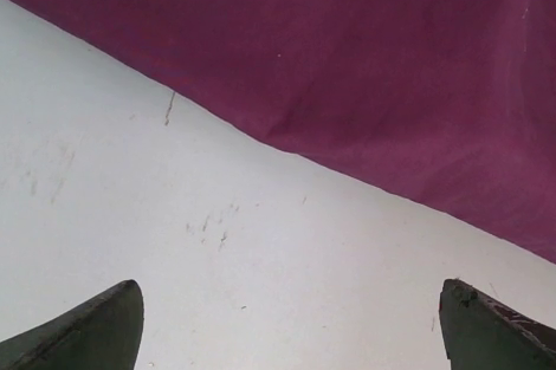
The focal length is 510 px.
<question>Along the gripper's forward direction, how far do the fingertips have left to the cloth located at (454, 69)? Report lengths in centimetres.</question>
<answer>17.6 centimetres.</answer>
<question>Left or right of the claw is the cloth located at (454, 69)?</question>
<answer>Right.</answer>
